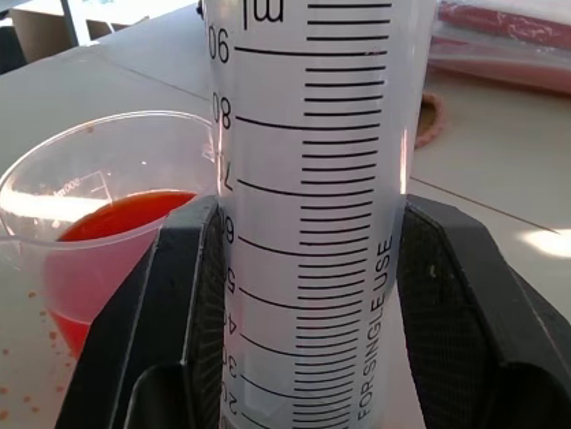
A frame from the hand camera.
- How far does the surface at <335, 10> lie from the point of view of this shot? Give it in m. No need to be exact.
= 0.07
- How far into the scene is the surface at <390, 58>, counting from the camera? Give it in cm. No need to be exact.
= 7
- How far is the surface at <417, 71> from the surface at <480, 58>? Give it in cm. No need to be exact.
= 39
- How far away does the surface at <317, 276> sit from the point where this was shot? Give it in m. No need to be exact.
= 0.09
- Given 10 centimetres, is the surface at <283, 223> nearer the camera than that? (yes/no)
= Yes.
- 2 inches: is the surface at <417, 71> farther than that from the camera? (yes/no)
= Yes.
